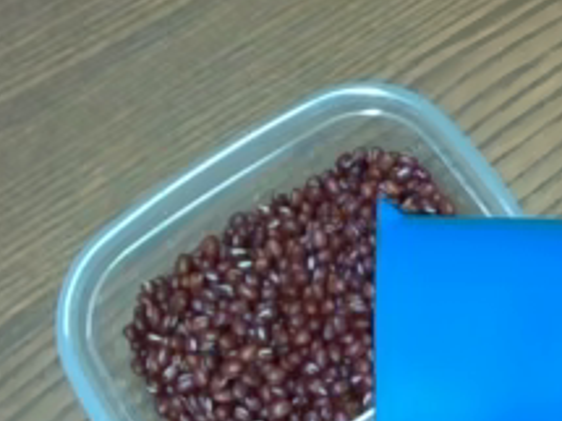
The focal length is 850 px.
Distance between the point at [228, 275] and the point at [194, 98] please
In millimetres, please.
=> ~113 millimetres.
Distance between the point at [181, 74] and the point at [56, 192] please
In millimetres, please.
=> ~78 millimetres.
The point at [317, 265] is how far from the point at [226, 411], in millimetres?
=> ~63 millimetres.
